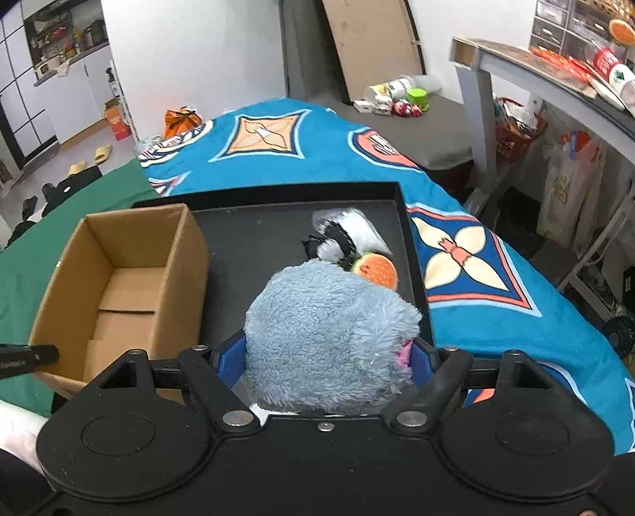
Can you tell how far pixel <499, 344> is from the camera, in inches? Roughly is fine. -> Approx. 10 inches
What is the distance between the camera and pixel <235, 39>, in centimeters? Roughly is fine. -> Approx. 112 centimeters
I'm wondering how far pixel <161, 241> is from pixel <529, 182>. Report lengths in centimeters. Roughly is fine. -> Approx. 84 centimeters
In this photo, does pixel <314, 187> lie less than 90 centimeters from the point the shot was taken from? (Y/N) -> Y
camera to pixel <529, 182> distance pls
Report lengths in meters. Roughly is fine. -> Approx. 0.65 meters
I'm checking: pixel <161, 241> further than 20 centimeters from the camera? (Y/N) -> Y
